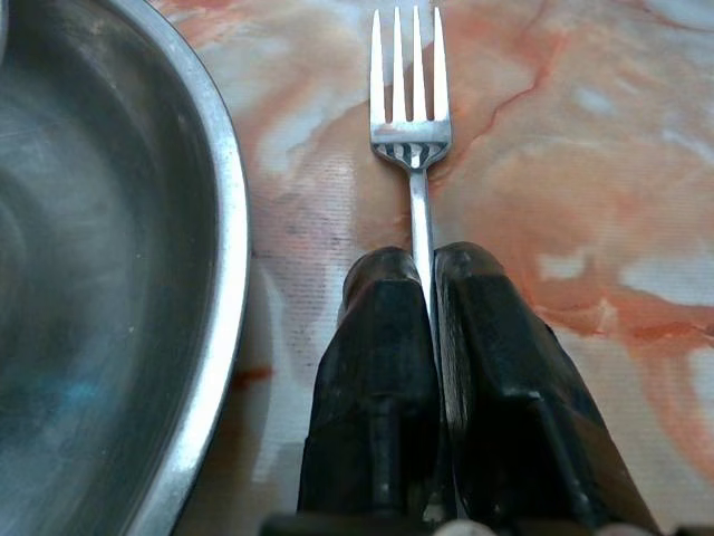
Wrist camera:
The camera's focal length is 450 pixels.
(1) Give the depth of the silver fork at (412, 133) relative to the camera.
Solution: Around 12.9 centimeters
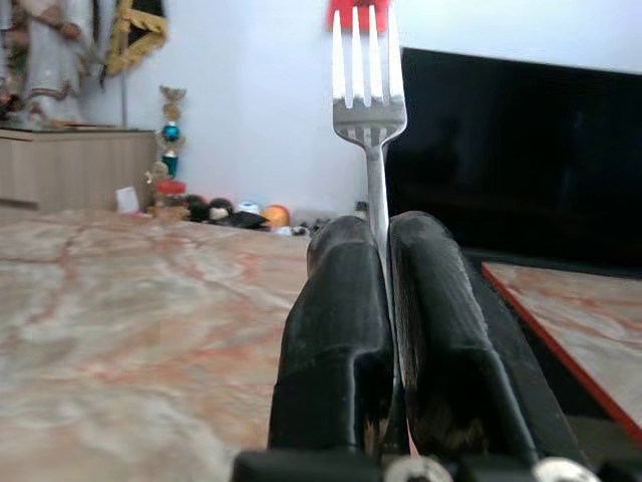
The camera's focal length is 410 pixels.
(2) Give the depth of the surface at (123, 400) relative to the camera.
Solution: Around 35.7 centimeters
